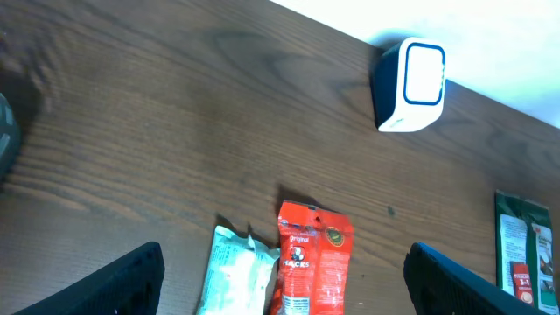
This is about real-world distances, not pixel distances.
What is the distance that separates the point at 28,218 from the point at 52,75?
157 mm

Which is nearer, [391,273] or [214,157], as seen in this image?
[214,157]

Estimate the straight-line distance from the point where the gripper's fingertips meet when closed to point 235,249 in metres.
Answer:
0.239

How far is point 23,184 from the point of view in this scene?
0.288 metres

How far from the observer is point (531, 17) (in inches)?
14.95

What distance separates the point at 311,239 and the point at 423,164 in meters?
0.253

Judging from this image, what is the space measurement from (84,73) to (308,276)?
35.2 cm

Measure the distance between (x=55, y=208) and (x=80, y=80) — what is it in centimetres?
14.6

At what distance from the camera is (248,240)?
33.6cm

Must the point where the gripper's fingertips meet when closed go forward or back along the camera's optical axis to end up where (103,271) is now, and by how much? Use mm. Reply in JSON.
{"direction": "back", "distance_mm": 23}

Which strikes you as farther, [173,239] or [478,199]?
[478,199]

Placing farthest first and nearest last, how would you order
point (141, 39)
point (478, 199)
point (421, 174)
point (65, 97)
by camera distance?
point (478, 199), point (421, 174), point (141, 39), point (65, 97)

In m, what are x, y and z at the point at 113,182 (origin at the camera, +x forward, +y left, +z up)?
(0.316, 0.189, -0.027)

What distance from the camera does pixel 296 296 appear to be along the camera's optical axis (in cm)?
31.9

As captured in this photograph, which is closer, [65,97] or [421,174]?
[65,97]

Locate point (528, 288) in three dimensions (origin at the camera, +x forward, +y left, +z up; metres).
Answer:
(0.467, -0.408, -0.216)

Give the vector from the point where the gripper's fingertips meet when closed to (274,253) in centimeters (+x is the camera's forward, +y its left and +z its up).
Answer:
(24.6, 0.9, -8.1)

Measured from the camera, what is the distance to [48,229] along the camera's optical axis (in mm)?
287

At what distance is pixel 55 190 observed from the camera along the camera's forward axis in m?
0.296

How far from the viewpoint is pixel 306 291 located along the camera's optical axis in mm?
326

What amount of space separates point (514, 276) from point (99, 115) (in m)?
0.662

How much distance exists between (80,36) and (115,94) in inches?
3.18

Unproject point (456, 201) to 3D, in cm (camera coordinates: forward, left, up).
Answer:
(47.8, -29.5, -7.4)

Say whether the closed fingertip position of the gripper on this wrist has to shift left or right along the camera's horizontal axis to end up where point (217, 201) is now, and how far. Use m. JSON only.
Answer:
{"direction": "left", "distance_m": 0.079}

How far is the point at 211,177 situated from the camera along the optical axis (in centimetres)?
35.2

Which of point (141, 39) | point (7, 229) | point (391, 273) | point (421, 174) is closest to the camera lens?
point (7, 229)

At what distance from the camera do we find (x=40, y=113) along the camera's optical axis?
30.5 cm
